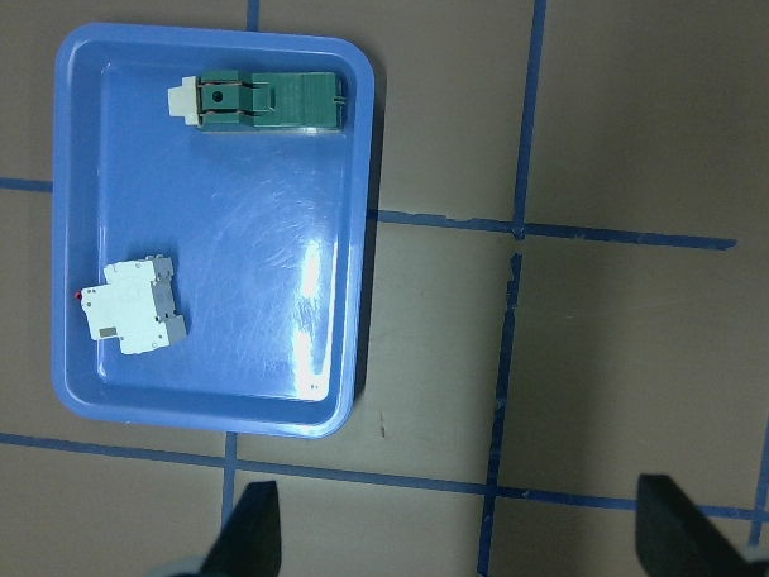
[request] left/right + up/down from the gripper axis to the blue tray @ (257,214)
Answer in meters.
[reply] 0.147 meters to the left / 0.075 meters up
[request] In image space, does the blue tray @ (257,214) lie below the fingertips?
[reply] no
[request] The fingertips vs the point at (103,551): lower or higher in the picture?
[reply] higher
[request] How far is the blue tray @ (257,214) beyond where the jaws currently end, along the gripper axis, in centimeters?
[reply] about 36.2 centimeters
